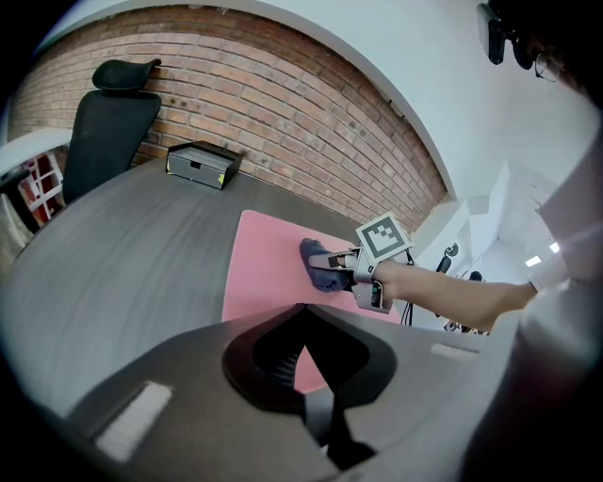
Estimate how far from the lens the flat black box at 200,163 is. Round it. Around 13 inches.
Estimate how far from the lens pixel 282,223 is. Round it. Around 16 inches.
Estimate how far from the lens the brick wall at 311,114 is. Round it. Around 20 inches.
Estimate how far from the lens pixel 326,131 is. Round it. Around 22 inches.
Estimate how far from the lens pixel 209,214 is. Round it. Around 12 inches.
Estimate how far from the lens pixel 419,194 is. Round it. Around 36 inches.
